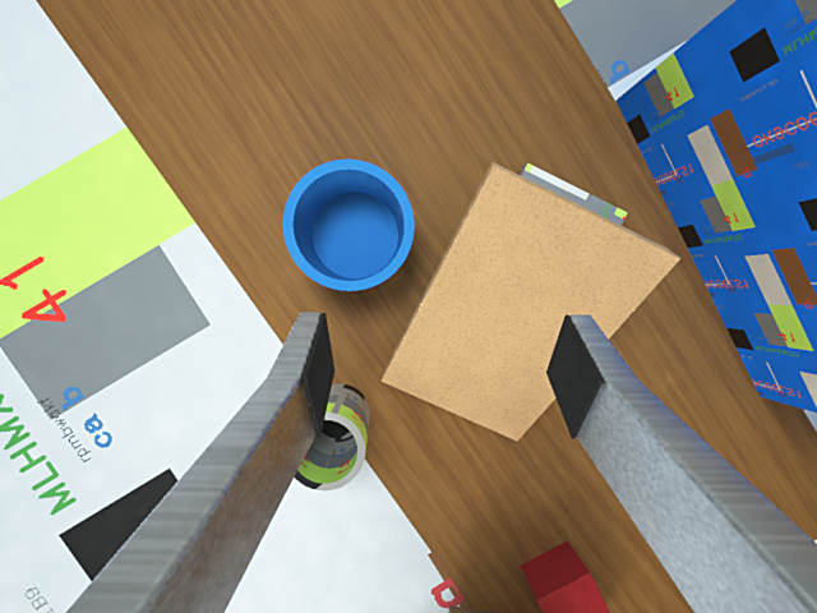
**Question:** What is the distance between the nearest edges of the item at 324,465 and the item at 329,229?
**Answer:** 57 mm

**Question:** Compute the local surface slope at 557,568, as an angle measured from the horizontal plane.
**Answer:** 90°

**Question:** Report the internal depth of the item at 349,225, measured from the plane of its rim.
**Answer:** 34 mm

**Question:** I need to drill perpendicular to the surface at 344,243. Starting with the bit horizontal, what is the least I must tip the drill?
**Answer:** 90°

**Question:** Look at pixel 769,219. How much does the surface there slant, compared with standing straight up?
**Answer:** 0°

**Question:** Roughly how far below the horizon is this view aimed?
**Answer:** 86°

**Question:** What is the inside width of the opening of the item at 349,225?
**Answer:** 55 mm

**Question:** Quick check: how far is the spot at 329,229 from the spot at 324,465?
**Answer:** 129 mm

